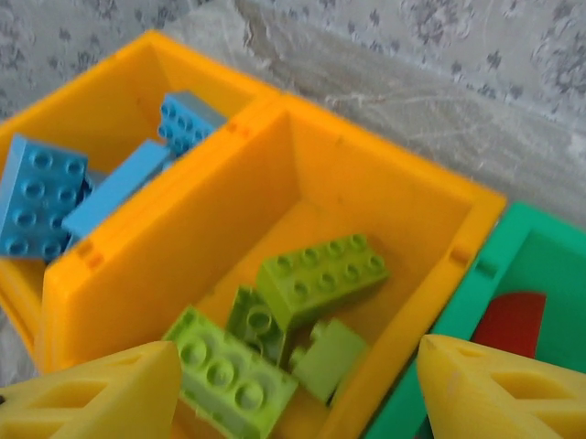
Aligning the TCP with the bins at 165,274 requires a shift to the left.
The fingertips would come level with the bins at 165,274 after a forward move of 0.078 m.
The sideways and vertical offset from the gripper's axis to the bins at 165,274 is 0.064 m left and 0.027 m down.
